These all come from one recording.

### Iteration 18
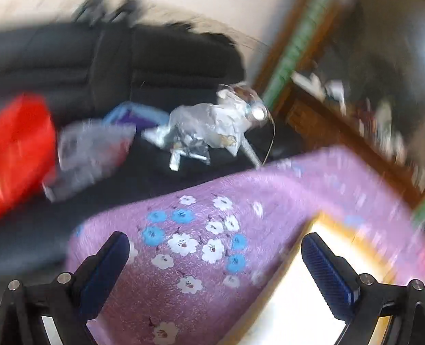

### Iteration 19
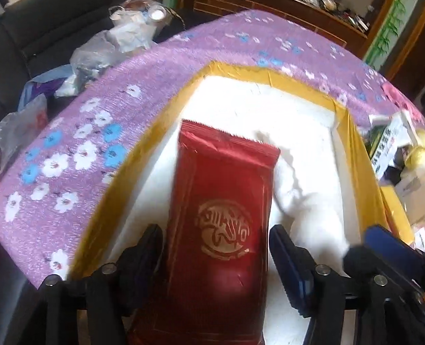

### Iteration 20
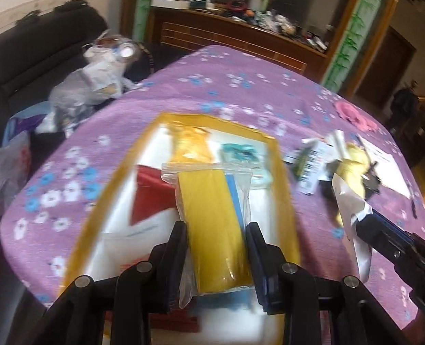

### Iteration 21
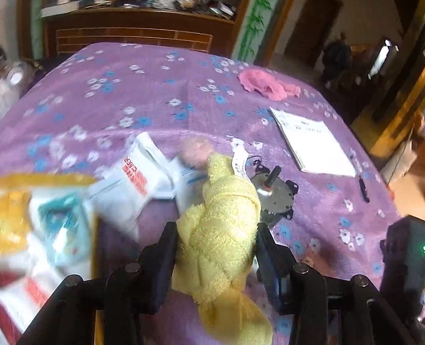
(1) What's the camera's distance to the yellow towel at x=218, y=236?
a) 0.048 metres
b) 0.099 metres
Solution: b
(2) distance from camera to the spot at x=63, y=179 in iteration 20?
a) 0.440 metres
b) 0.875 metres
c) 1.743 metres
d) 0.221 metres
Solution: d
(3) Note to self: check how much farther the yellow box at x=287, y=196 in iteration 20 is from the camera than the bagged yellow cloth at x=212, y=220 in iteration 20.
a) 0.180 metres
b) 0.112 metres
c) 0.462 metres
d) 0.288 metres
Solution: b
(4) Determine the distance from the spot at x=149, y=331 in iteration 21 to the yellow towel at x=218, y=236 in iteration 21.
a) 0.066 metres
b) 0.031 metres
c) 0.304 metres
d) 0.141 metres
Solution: d
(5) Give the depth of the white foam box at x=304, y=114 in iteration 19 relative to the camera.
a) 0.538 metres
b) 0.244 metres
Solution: b
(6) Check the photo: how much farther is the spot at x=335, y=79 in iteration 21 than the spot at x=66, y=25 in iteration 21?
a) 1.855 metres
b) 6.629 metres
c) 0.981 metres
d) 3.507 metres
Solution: a
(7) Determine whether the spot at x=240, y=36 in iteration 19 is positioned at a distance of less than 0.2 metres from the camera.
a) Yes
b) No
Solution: b
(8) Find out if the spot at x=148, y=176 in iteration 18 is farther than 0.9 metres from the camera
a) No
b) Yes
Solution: a
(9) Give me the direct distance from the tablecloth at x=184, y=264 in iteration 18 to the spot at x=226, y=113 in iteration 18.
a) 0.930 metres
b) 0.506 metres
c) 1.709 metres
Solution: a
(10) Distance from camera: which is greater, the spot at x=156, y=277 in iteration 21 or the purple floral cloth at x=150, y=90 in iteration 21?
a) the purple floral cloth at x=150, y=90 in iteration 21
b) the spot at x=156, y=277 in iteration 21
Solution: a
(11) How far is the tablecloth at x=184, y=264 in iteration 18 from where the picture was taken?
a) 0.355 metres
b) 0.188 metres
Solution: b
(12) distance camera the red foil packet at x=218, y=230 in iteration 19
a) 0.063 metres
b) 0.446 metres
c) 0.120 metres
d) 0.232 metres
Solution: c
